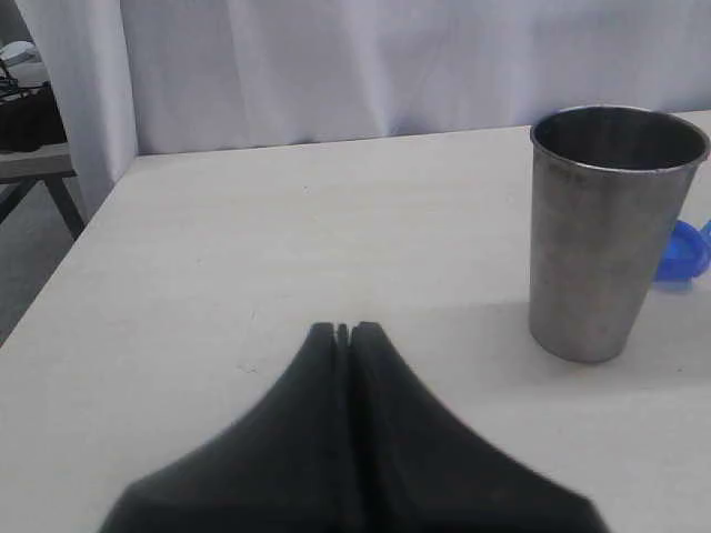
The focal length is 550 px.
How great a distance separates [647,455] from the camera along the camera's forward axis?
28.8 cm

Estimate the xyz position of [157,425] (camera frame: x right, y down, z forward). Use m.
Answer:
(-0.119, 0.112, 0.334)

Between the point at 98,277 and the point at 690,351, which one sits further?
the point at 98,277

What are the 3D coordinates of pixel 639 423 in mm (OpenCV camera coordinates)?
(157, 100, 305)

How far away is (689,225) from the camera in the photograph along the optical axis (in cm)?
44.3

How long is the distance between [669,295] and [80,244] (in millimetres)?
501

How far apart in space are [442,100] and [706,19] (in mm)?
304

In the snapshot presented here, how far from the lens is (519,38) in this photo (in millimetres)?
625

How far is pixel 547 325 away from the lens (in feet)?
1.14

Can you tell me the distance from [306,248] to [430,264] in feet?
0.37

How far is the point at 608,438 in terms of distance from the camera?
0.981ft

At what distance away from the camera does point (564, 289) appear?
321 millimetres

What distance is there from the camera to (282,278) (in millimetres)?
448

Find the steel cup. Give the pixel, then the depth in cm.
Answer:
[606, 228], 28.7 cm

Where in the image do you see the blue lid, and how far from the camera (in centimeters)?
[683, 251], 42.4 centimeters

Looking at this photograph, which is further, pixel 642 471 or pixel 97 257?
pixel 97 257

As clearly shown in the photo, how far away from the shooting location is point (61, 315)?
0.43 metres

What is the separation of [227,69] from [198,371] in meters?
0.39

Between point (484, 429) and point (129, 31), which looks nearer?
point (484, 429)
